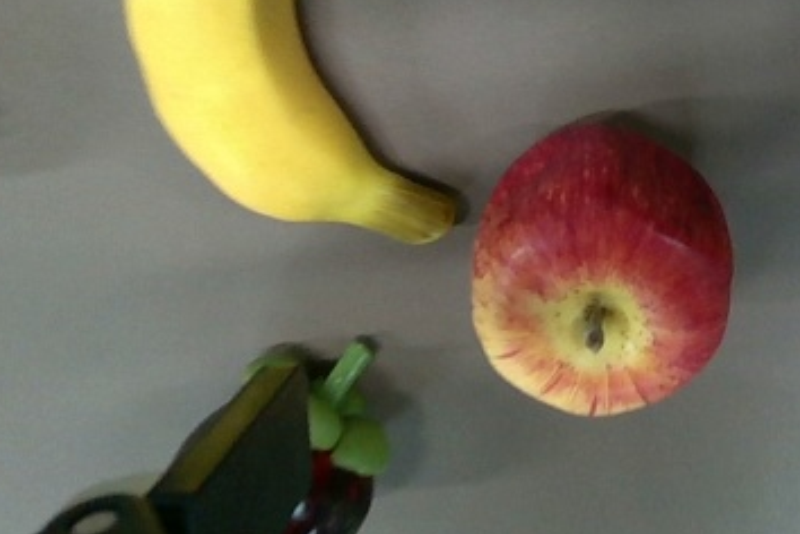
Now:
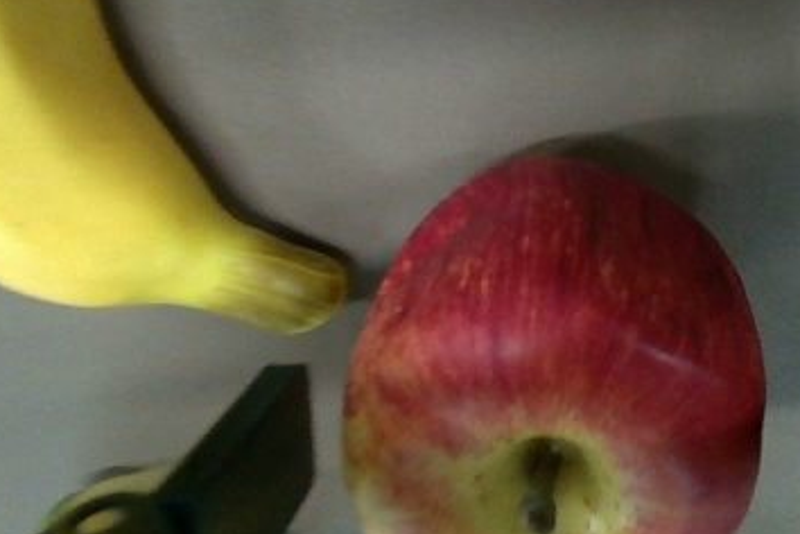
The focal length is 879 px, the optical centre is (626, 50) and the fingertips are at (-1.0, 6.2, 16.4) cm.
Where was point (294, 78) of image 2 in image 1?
[421, 71]
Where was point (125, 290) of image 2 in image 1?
[316, 211]
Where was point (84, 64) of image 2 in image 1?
[295, 63]
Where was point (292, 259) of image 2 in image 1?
[420, 193]
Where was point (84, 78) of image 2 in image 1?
[295, 72]
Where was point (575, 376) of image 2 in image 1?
[617, 250]
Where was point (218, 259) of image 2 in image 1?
[374, 192]
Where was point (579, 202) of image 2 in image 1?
[617, 151]
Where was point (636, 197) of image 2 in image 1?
[652, 151]
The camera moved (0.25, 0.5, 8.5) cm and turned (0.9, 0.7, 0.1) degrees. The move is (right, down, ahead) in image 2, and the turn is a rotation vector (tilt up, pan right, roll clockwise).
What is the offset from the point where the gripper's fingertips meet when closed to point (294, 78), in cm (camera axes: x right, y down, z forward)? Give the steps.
In image 1: (421, 71)
Lens distortion: small
Corrected for the turn = (421, 71) rotated by (-0.9, -0.7, -0.1) degrees = (410, 85)
Parallax in x = 410 − 294 = 116 px
Pixels from centre = 410 − 626 = -216 px
Depth = (focal length × move right − pixels from centre × move ahead) / parallax = (879 × 0.25 − (-216) × 8.5) / 116 = (219.75 − (-1836)) / 116 = 2055.75 / 116 = 17.7 cm
Right of the camera = (x − centre x) × depth / focal length = (294 − 626) × 17.7 / 879 = -6.7 cm
Down from the camera = (y − centre y) × depth / focal length = (78 − 50) × 17.7 / 879 = 0.6 cm
From the fingertips = (right, down, depth) − fingertips = (-6.7, 0.6, 17.7) − (-1.0, 6.2, 16.4) = (-5.7, -5.6, 1.3) cm
Between the fingers? no
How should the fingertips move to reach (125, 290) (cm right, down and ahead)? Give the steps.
In image 1: (316, 211)
Lens distortion: small
Corrected for the turn = (316, 211) rotated by (-0.9, -0.7, -0.1) degrees = (303, 227)
Parallax in x = 303 − 125 = 178 px
Pixels from centre = 303 − 626 = -323 px
Depth = (focal length × move right − pixels from centre × move ahead) / parallax = (879 × 0.25 − (-323) × 8.5) / 178 = (219.75 − (-2745.5)) / 178 = 2965.25 / 178 = 16.7 cm
Right of the camera = (x − centre x) × depth / focal length = (125 − 626) × 16.7 / 879 = -9.5 cm
Down from the camera = (y − centre y) × depth / focal length = (290 − 50) × 16.7 / 879 = 4.6 cm
From the fingertips = (right, down, depth) − fingertips = (-9.5, 4.6, 16.7) − (-1.0, 6.2, 16.4) = (-8.5, -1.6, 0.3) cm
Between the fingers? no
